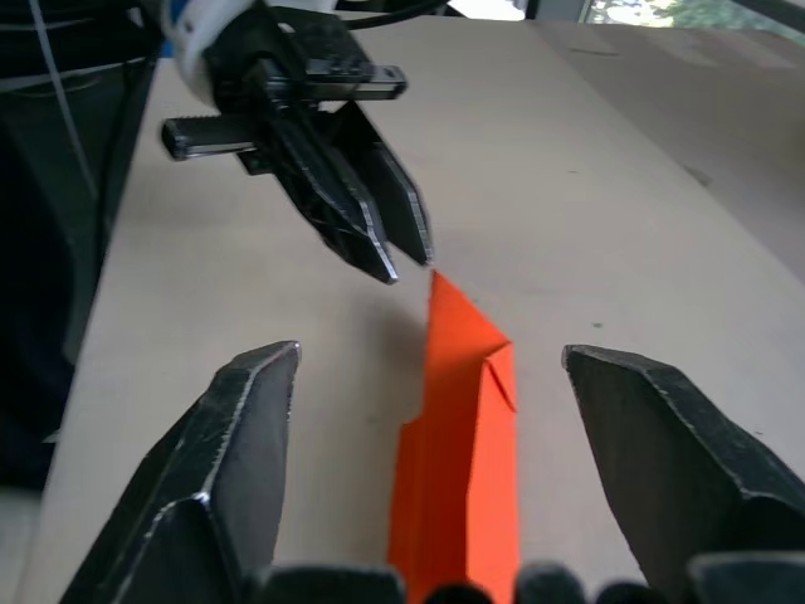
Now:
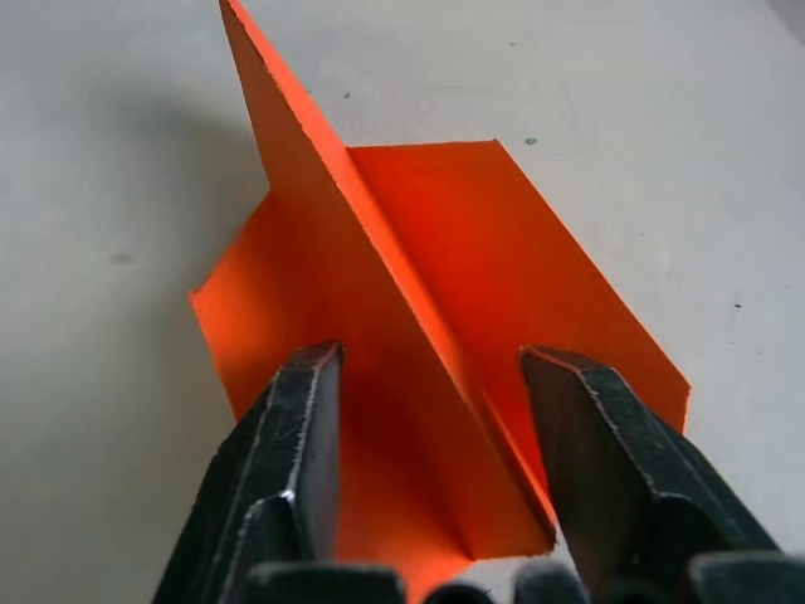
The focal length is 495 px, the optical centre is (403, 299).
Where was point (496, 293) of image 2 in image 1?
hidden
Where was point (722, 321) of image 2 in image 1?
hidden
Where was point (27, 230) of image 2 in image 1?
hidden
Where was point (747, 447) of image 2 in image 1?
hidden
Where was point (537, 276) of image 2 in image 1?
hidden
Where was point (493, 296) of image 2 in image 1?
hidden
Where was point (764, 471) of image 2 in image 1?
hidden
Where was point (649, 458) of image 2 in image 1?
on the gripper
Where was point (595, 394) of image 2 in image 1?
on the gripper
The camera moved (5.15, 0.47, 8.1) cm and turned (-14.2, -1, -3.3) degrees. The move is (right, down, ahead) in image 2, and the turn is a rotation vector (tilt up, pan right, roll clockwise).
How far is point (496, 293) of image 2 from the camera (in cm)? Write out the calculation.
Same point in image 1: hidden, so can't triangulate
Estimated depth ≈ 11.1 cm
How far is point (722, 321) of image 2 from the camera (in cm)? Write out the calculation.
Same point in image 1: hidden, so can't triangulate
Estimated depth ≈ 15.2 cm
